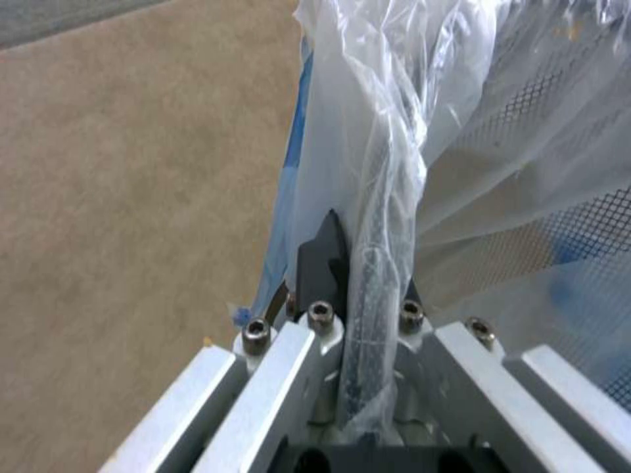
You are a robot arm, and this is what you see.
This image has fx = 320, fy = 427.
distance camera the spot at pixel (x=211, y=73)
Around 0.755 m.
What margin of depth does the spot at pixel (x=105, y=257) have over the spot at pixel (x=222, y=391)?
Around 0.423 m.
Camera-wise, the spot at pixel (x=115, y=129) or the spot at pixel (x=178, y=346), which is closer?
The spot at pixel (x=178, y=346).
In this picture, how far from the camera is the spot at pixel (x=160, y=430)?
Around 0.065 m.
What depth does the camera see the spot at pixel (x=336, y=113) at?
Around 0.123 m.
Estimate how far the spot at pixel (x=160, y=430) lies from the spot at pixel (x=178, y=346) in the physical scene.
Around 0.474 m.
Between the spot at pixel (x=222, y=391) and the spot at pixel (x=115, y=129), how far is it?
Around 0.648 m.
